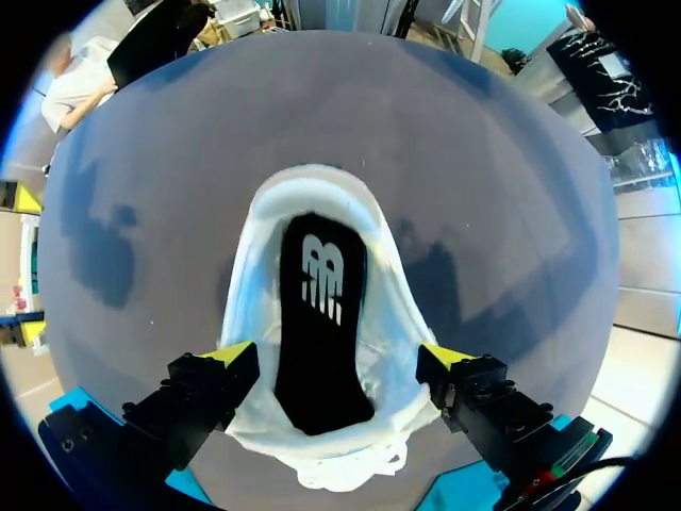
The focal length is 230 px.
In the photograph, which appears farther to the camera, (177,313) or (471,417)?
(177,313)

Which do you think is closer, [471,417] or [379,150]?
[471,417]

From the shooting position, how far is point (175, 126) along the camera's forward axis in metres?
0.182

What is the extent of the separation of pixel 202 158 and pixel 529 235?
1.252 feet

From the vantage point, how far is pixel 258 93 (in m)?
0.187

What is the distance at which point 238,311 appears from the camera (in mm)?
102

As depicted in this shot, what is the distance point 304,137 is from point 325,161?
33 millimetres

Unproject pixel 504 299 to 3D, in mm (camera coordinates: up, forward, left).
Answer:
(-44, 199, -185)

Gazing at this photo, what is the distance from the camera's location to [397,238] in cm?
19.3

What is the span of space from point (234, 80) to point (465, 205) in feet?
0.991

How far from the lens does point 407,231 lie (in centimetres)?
19.4

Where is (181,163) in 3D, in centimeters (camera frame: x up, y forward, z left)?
(10.6, 18.4, 17.1)

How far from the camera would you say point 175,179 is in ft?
0.604

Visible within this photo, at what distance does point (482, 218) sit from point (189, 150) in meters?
0.321

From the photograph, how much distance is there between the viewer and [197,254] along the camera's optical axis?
0.186 m

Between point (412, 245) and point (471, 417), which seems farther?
point (412, 245)

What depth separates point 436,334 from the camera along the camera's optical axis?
0.195 meters

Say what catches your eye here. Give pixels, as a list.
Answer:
- shoe (256, 267)
